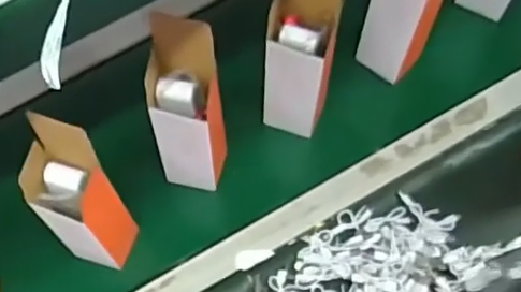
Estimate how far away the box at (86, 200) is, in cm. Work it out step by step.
Opposite edges: (27, 111), (115, 269)
Real size ≈ 19.1 cm
Apparent size = sqrt((115 - 27)^2 + (269 - 111)^2) = 181 px
Focal length ≈ 640 px
Distance from the camera = focal length * real size / apparent size = 640 * 19.1 / 181 = 67.5 cm
